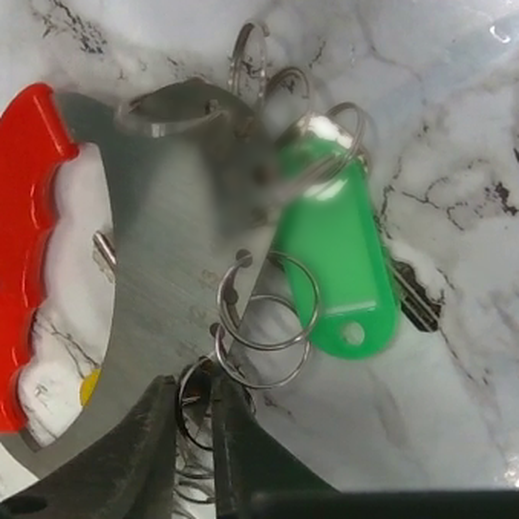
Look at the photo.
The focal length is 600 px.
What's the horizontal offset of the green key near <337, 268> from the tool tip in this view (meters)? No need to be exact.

0.03 meters right.

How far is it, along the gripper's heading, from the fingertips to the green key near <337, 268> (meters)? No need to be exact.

0.01 meters.

